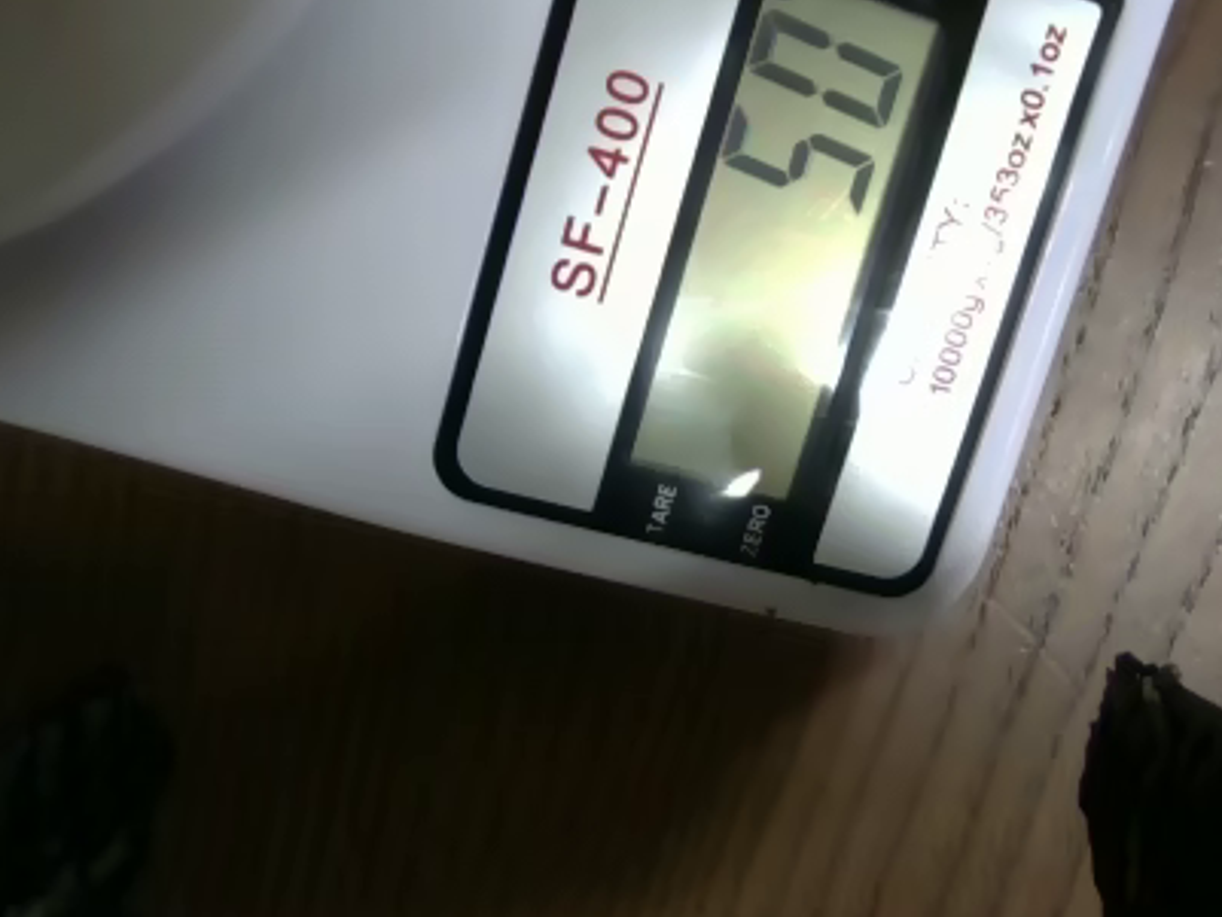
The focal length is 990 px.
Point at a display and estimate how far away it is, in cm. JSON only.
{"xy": [836, 62], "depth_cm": 10.0}
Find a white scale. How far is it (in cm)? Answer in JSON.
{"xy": [586, 284], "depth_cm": 9.9}
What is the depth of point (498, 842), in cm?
13.0
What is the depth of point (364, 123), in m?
0.094
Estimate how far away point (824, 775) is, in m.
0.130
